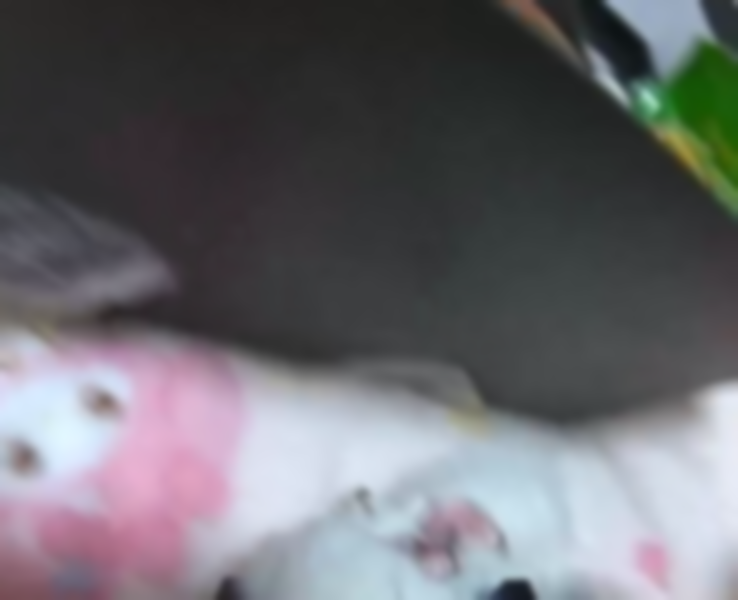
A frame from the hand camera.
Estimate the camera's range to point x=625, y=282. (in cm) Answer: 15.4 centimetres.
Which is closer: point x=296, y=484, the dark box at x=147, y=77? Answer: The dark box at x=147, y=77.
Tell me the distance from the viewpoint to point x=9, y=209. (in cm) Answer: 11.0 centimetres.
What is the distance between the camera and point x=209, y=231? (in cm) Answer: 12.6 centimetres.
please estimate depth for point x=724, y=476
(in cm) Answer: 24.2 centimetres.
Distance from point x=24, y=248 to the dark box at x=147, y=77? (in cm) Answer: 4.9 centimetres.
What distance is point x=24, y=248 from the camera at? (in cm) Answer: 12.0 centimetres.
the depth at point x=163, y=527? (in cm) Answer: 12.8 centimetres.
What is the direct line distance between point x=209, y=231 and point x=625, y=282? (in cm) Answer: 9.2 centimetres.
